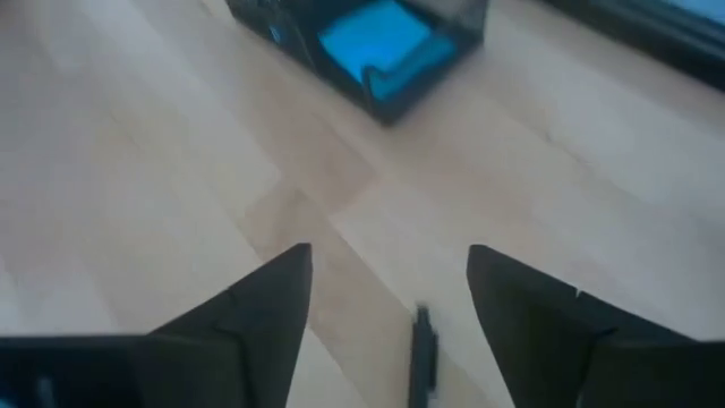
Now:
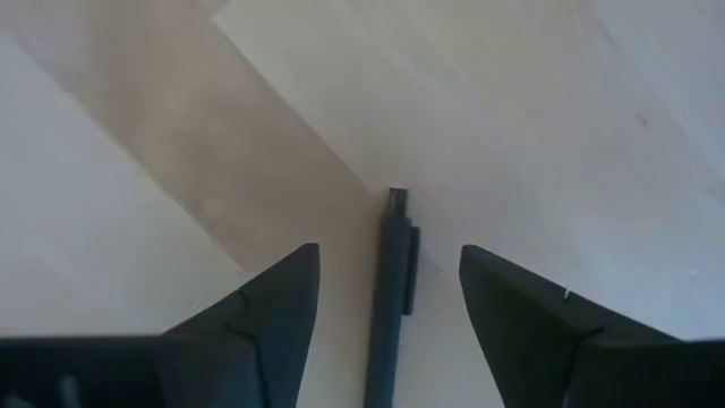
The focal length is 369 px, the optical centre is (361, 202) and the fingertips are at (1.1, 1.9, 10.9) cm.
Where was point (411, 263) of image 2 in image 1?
[434, 350]
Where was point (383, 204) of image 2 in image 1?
[415, 318]
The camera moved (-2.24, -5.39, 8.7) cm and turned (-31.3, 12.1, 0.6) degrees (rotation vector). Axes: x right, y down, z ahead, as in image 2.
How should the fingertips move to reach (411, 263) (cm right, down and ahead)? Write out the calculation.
Match in image 1: (434, 350)
Lens distortion: small
Without the rotation = (434, 350) rotated by (31.3, -12.1, -0.6) degrees = (352, 139)
Disparity in y = 139 - 263 = -124 px
Pixels from centre = 139 - 202 = -63 px
Depth = (focal length × move down - pixels from centre × move ahead) / disparity = (369 × (-5.39) - (-63) × 8.7) / (-124) = (-1988.91 - (-548.1)) / (-124) = -1440.81 / (-124) = 11.6 cm
Right of the camera = (x - centre x) × depth / focal length = (411 - 361) × 11.6 / 369 = 1.6 cm
Down from the camera = (y - centre y) × depth / focal length = (263 - 202) × 11.6 / 369 = 1.9 cm
Offset = (right, down, depth) - fingertips = (1.6, 1.9, 11.6) - (1.1, 1.9, 10.9) = (0.5, 0.0, 0.7) cm
Between the fingers? maybe
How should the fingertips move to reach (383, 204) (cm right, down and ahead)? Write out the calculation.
Match in image 1: (415, 318)
Lens distortion: small
Without the rotation = (415, 318) rotated by (31.3, -12.1, -0.6) degrees = (335, 110)
Disparity in y = 110 - 204 = -94 px
Pixels from centre = 110 - 202 = -92 px
Depth = (focal length × move down - pixels from centre × move ahead) / disparity = (369 × (-5.39) - (-92) × 8.7) / (-94) = (-1988.91 - (-800.4)) / (-94) = -1188.51 / (-94) = 12.6 cm
Right of the camera = (x - centre x) × depth / focal length = (383 - 361) × 12.6 / 369 = 0.8 cm
Down from the camera = (y - centre y) × depth / focal length = (204 - 202) × 12.6 / 369 = 0.1 cm
Offset = (right, down, depth) - fingertips = (0.8, 0.1, 12.6) - (1.1, 1.9, 10.9) = (-0.3, -1.8, 1.7) cm
Between the fingers? no
